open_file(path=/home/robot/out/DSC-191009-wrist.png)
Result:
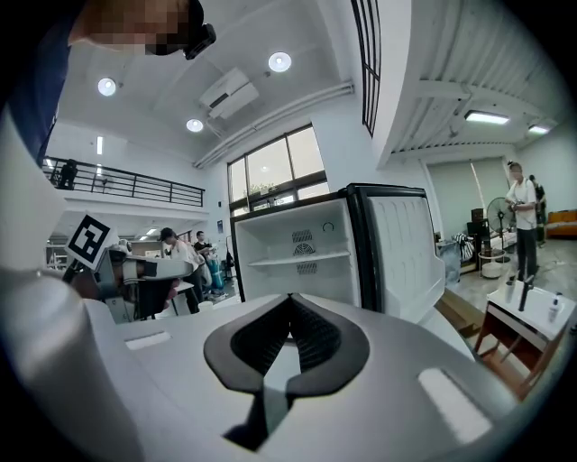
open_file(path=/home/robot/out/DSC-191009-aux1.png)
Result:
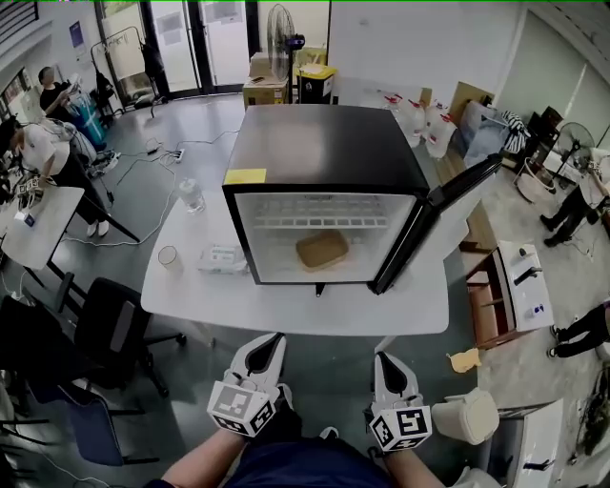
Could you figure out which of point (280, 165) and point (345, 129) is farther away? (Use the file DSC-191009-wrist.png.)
Point (280, 165).

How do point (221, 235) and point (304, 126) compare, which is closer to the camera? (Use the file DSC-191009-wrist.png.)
Point (304, 126).

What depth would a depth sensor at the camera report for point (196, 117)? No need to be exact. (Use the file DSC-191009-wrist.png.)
About 10 ft.

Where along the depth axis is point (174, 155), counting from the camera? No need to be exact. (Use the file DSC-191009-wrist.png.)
About 12 ft.

